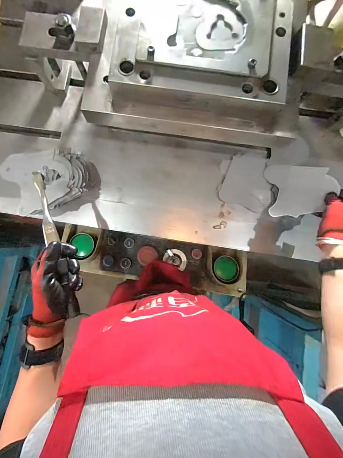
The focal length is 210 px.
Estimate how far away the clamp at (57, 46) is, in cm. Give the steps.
Edge pixels: (19, 45), (103, 45)
Physical span ≈ 20.0 cm
Apparent span = 103 - 19 = 84 px
Depth = focal length × physical span / apparent span = 210 × 20.0 / 84 = 50.0 cm
